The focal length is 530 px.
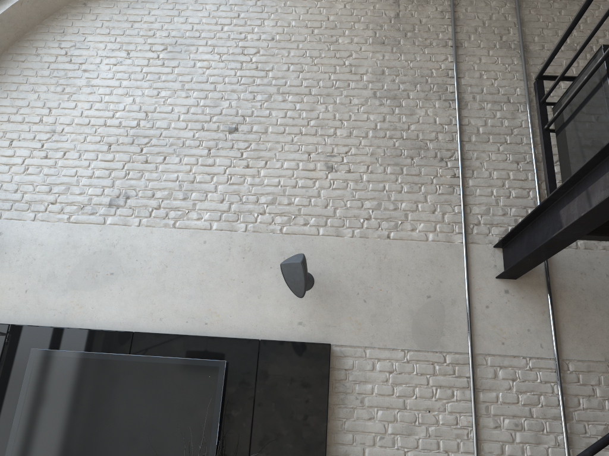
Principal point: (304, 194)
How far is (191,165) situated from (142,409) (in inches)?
71.4

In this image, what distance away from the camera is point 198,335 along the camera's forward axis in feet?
11.8

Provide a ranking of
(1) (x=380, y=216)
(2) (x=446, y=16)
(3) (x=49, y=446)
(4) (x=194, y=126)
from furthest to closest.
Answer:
(2) (x=446, y=16), (4) (x=194, y=126), (1) (x=380, y=216), (3) (x=49, y=446)

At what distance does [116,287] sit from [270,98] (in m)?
1.92

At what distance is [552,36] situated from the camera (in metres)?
4.57

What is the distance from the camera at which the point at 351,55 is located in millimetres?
4550

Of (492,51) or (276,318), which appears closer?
(276,318)

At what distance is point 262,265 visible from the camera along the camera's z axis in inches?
152

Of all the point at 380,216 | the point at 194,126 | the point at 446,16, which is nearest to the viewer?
the point at 380,216

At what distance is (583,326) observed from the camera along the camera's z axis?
3643mm

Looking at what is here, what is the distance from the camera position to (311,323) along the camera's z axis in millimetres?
3695

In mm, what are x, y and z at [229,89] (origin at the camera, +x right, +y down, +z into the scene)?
(-630, -878, 4440)

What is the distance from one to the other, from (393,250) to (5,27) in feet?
12.4

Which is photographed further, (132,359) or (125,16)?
(125,16)

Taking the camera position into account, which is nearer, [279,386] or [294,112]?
[279,386]

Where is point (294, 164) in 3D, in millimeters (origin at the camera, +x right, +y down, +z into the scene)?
(-82, -235, 4165)

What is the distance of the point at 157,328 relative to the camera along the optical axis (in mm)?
3710

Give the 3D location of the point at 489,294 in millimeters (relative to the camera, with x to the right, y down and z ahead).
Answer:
(1313, 715, 3743)

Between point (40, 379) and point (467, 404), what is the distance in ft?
9.23

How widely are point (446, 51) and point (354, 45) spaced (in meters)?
0.79

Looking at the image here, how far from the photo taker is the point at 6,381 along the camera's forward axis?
3514 mm

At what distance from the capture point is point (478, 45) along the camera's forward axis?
4.55 meters

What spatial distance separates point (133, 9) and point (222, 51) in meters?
0.97
